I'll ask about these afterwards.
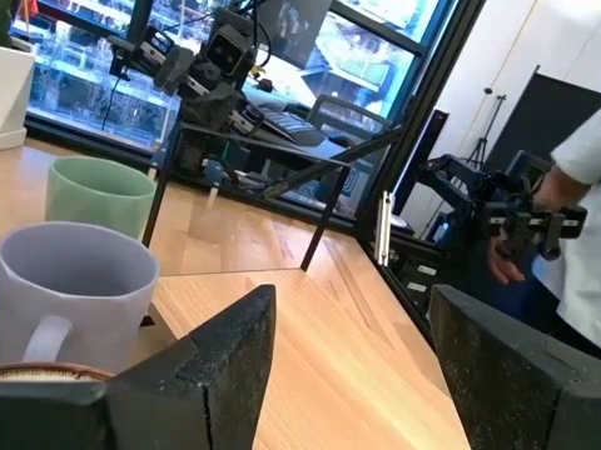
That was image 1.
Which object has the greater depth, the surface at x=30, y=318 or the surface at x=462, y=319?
surface at x=30, y=318
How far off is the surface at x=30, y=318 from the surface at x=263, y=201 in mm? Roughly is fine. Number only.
591
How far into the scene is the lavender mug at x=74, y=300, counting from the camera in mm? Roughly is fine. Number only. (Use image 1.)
217
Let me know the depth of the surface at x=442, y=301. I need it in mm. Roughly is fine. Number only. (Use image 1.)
96
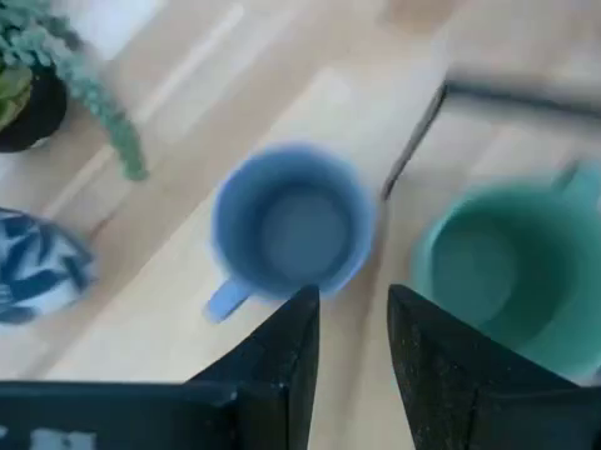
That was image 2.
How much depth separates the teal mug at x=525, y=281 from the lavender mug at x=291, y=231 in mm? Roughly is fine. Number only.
60
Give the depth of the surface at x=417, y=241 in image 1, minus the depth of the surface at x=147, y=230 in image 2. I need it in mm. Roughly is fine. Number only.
537
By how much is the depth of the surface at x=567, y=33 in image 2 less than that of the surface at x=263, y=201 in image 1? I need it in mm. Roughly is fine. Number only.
463
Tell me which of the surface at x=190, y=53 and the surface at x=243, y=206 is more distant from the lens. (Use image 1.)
surface at x=243, y=206
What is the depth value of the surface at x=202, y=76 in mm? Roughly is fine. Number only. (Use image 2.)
352
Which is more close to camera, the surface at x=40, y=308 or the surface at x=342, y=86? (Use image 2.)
surface at x=40, y=308
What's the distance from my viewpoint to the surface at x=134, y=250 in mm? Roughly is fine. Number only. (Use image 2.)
337
